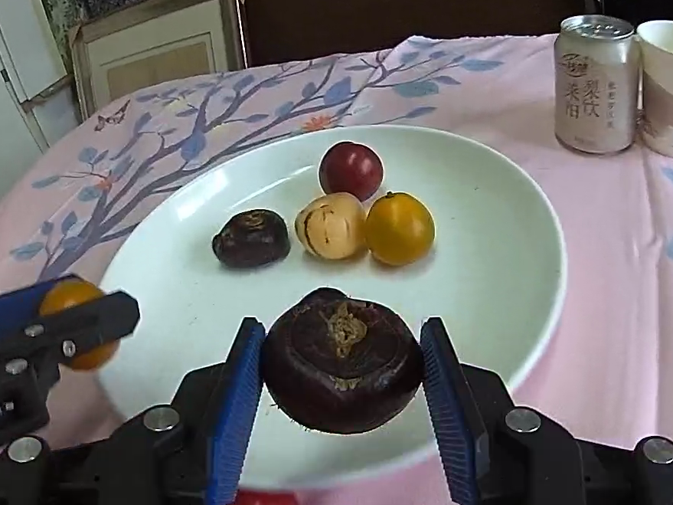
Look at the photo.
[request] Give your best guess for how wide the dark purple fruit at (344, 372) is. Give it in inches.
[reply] ~1.5 inches
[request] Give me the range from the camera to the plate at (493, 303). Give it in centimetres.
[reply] ~21.9 centimetres
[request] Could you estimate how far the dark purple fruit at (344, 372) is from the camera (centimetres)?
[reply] ~10.2 centimetres
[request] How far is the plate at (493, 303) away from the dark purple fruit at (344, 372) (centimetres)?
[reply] ~13.7 centimetres
